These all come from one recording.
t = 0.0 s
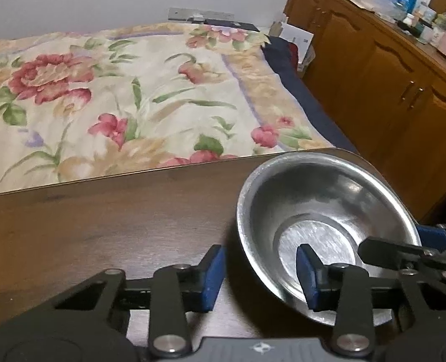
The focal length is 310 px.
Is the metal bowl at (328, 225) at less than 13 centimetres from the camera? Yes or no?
No

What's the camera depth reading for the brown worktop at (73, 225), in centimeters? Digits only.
19.3

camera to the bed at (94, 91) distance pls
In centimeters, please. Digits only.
72.0

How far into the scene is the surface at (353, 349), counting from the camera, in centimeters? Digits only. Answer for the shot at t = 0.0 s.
5.5

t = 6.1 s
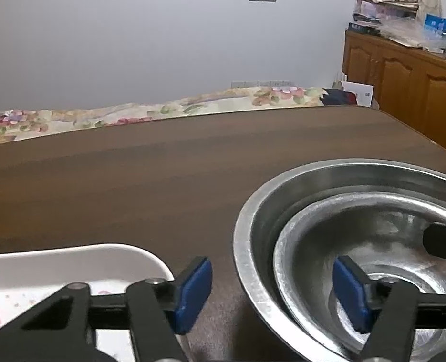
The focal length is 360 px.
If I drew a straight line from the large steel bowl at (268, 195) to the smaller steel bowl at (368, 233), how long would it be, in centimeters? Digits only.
7.6

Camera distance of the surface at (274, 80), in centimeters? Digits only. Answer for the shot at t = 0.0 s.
93.9

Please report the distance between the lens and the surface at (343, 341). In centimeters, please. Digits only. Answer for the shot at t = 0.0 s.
5.8

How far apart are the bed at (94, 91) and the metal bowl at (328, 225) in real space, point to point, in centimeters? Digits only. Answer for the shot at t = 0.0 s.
69.5

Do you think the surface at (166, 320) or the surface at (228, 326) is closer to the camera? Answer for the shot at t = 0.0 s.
surface at (166, 320)

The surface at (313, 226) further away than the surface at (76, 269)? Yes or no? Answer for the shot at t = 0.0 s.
Yes

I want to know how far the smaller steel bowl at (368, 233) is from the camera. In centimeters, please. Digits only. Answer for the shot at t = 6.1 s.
21.3

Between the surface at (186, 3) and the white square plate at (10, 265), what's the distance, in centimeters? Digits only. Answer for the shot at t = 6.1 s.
197.3

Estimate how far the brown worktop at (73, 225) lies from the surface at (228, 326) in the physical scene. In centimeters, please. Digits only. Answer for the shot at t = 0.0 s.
11.9

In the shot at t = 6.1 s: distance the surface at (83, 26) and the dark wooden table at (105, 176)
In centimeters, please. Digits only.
181.7

